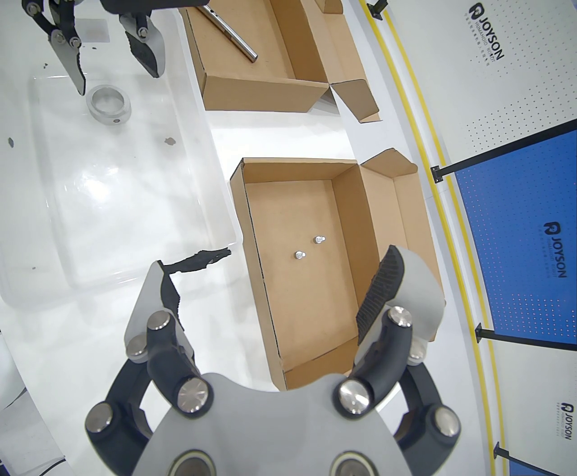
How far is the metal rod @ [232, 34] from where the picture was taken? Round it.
35 centimeters
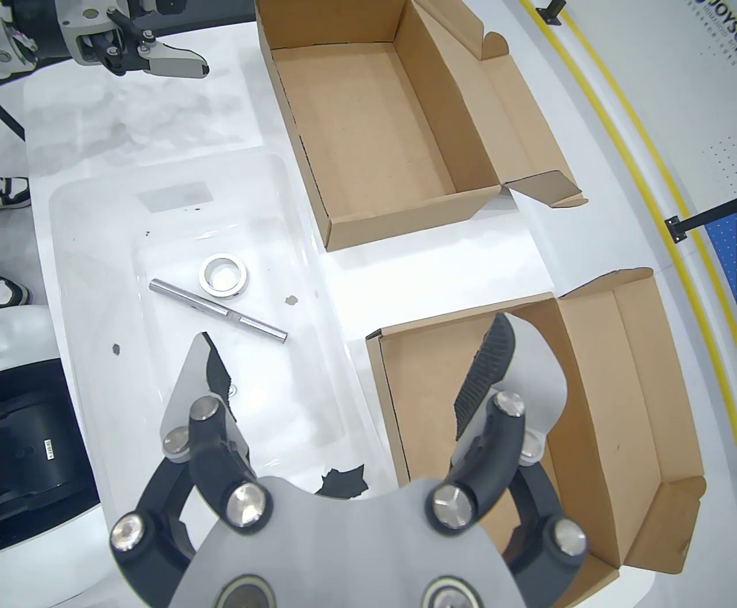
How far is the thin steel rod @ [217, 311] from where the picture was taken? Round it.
29 centimeters
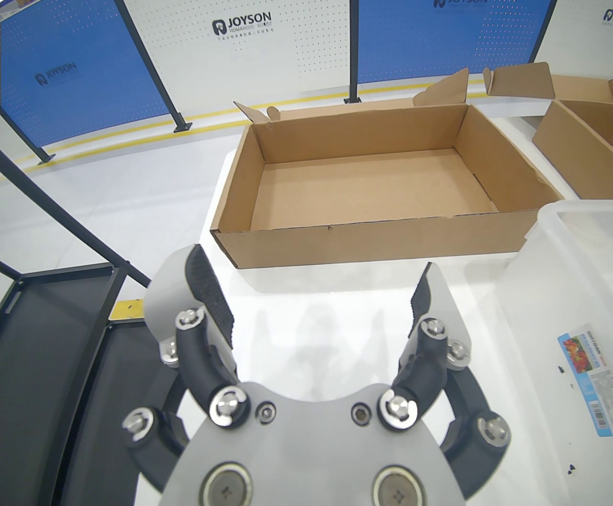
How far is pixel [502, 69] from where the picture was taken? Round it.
39 centimeters
